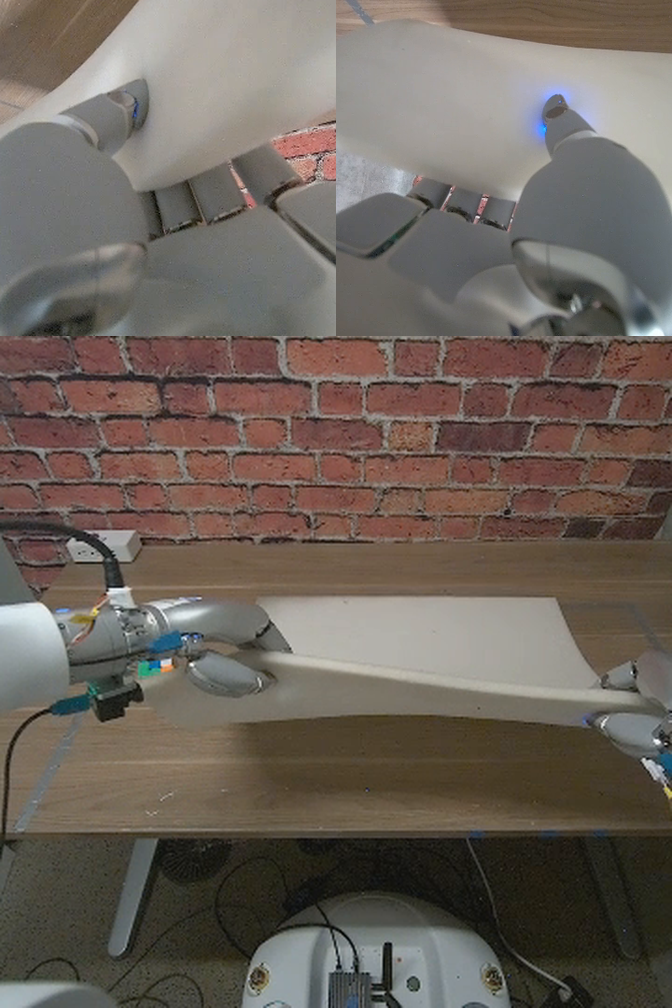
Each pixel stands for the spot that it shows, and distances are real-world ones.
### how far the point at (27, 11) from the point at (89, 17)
0.096 m

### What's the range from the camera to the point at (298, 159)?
0.752 m

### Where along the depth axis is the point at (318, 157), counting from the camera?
0.720 m

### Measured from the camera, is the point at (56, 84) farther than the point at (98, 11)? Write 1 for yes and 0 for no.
1

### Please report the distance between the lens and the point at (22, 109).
0.709 m

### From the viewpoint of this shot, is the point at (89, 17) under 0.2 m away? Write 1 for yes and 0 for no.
0

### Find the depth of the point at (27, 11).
0.401 m

